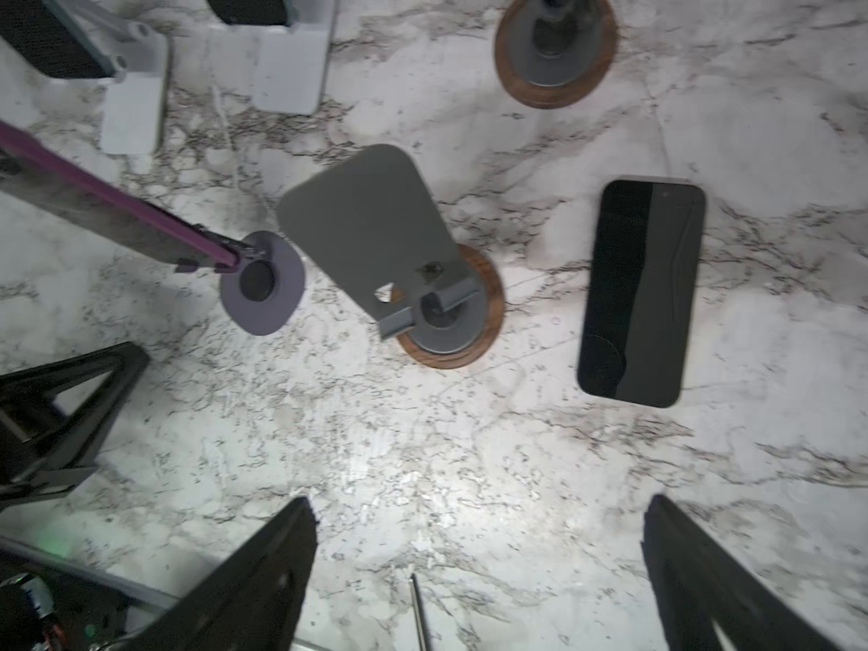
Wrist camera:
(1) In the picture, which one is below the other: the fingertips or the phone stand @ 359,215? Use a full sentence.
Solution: The fingertips appear below the phone stand @ 359,215 in the picture.
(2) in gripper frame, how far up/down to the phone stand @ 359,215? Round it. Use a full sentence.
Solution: The up/down move of the end effector in its own frame that lines it up with the phone stand @ 359,215 is 5 centimeters up.
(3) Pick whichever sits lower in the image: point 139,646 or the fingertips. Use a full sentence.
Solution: Point 139,646 is lower in the image.
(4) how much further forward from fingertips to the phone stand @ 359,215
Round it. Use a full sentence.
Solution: The gripper's remaining advance to be level with the phone stand @ 359,215 is 11 centimeters.
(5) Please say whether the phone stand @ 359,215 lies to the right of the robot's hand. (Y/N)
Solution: N
